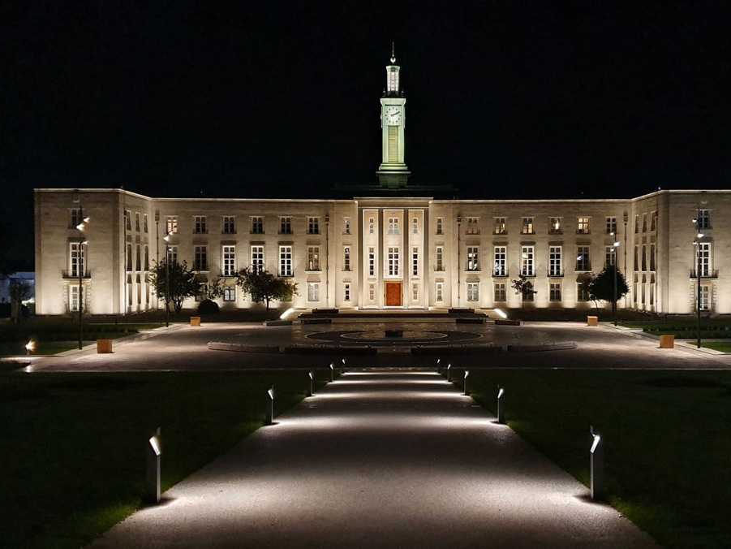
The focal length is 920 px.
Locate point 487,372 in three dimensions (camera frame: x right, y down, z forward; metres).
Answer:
(4.52, 3.63, 33.95)

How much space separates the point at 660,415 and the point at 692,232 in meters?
58.9

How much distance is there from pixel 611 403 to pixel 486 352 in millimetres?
18429

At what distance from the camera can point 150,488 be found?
41.7 feet

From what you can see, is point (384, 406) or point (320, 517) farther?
point (384, 406)

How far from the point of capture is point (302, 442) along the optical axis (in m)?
17.6

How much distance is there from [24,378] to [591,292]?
55.3 metres

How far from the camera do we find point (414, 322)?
2699 inches

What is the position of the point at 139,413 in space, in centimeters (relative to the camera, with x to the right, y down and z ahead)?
(-545, 336, 2232)

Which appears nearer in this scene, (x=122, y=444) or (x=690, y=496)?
(x=690, y=496)

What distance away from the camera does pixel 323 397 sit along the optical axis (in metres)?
25.6

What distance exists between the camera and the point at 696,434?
18.6 m

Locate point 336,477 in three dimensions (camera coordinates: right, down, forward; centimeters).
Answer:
(-45, 315, 1420)

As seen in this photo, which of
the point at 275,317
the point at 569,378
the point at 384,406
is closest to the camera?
the point at 384,406

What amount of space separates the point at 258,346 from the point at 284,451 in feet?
91.7

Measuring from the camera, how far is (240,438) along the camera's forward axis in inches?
730

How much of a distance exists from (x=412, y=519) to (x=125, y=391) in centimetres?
1743

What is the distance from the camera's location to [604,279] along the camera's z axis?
75895mm

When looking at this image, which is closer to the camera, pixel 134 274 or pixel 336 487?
pixel 336 487

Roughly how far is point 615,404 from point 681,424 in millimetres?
3747

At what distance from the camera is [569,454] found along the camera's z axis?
16510 mm

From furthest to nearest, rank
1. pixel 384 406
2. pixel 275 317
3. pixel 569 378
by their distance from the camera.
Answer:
1. pixel 275 317
2. pixel 569 378
3. pixel 384 406

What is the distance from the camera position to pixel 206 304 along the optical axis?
76600 mm
